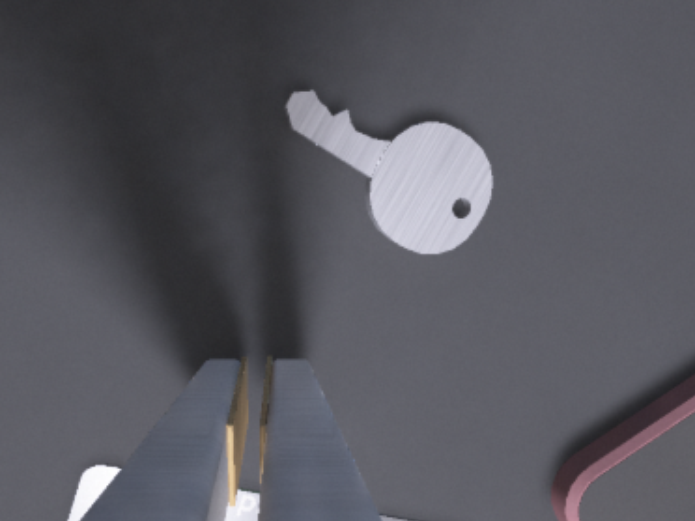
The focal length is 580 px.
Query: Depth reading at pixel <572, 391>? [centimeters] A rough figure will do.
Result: 13 cm.
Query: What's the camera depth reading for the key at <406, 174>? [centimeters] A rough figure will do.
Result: 11 cm.
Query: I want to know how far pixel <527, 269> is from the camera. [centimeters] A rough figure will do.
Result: 12 cm.
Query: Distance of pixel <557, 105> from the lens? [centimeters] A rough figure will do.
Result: 12 cm.
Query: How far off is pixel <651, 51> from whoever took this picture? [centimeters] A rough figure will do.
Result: 12 cm.
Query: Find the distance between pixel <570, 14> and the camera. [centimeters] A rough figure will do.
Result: 12 cm.
